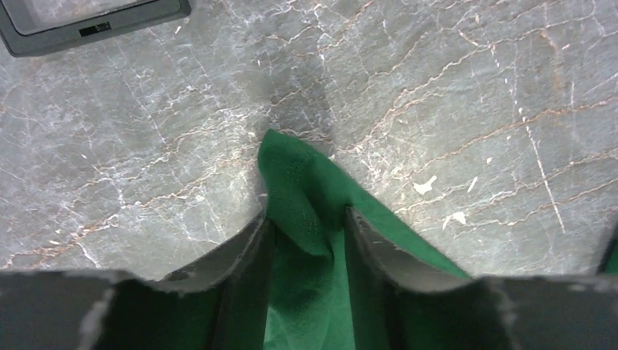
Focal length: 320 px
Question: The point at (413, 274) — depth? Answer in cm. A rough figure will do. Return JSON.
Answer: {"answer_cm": 7}

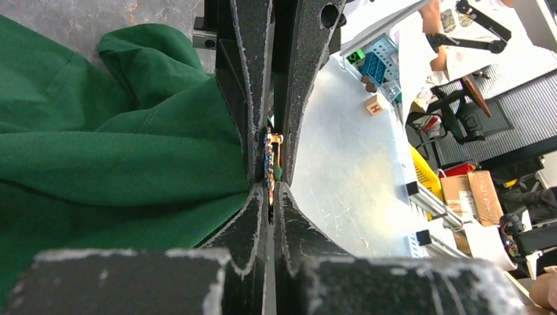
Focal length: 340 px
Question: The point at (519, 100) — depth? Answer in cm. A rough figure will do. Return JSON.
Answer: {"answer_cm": 368}

